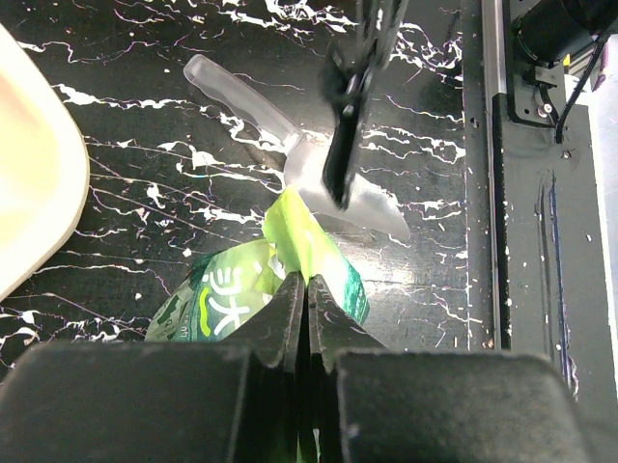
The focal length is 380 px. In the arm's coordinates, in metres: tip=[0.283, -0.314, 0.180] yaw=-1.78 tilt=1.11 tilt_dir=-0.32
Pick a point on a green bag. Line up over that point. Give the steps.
Green bag: pixel (230, 284)
Where the gripper would land: (261, 303)
Gap right in the image ≈ -0.028 m
Gap up in the image ≈ 0.002 m
Image right, in the arm's axes = (cos(yaw), sin(yaw)) = (cos(-1.78), sin(-1.78)) = (-0.208, -0.978)
Image up, in the arm's axes = (-sin(yaw), cos(yaw)) = (0.978, -0.208)
Move = gap right × image right + gap up × image up = -0.028 × (-0.208, -0.978) + 0.002 × (0.978, -0.208) = (0.008, 0.027) m
New position = tip + move = (0.283, -0.314) + (0.008, 0.027) = (0.291, -0.287) m
Distance to move = √(0.008² + 0.027²) = 0.028 m
Lined up to begin with (within 0.02 m)? 0.028 ≥ 0.02, so no
